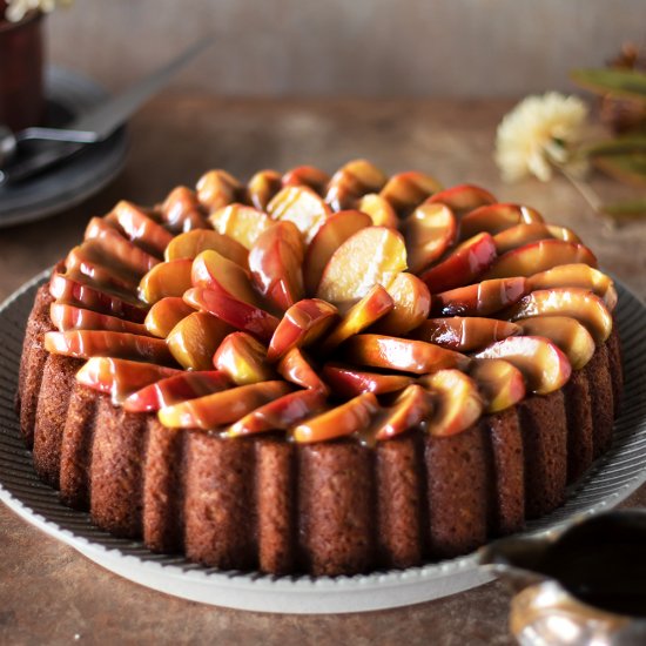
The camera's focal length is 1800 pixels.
The white flower at pixel (538, 135) is roughly 50 mm across.
The camera is separated from the white flower at pixel (538, 135) by 1025 mm.
The round cake at pixel (322, 371) lies at roughly 708 mm from the camera.
The longest measurement of the round cake at pixel (322, 371) is around 237 mm.
